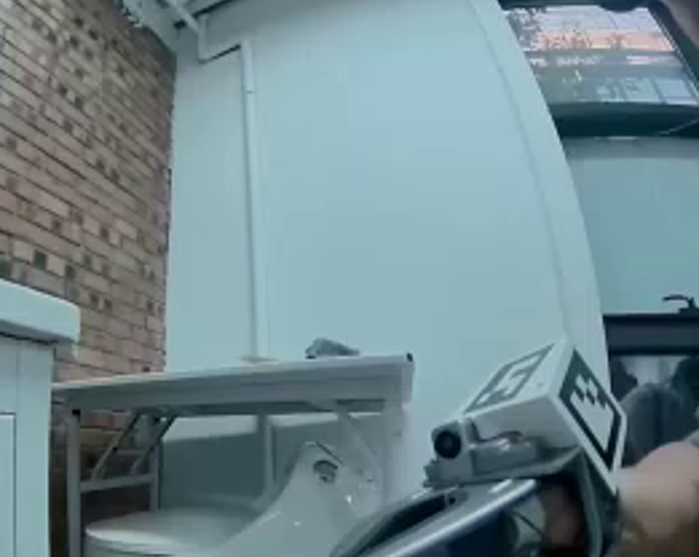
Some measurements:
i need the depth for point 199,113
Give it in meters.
Maybe 1.820 meters.
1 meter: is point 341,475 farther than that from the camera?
No
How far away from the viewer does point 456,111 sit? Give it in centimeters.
150.9 centimeters, roughly.
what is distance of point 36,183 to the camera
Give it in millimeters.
I'd say 952 millimeters.
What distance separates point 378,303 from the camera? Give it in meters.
It's about 1.310 meters away.
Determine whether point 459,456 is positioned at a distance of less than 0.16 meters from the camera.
No
